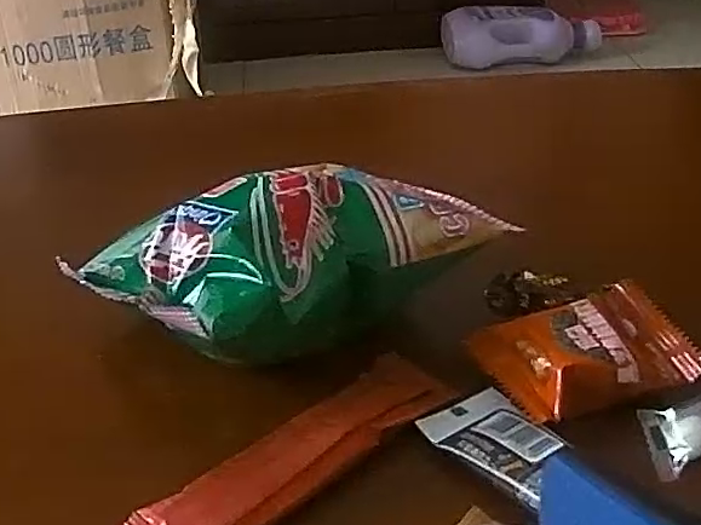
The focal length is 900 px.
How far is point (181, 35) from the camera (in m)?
1.548
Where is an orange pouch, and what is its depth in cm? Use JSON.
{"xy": [589, 347], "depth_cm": 28.8}
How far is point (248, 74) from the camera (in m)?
1.988
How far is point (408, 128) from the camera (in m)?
0.507
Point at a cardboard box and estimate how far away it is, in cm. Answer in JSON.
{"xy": [44, 27], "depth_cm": 162.4}
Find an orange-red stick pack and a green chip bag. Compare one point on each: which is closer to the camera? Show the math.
Orange-red stick pack: pixel (286, 474), depth ≈ 26.7 cm
Green chip bag: pixel (286, 263), depth ≈ 30.0 cm
Compare the depths: 26.7 < 30.0
Answer: orange-red stick pack
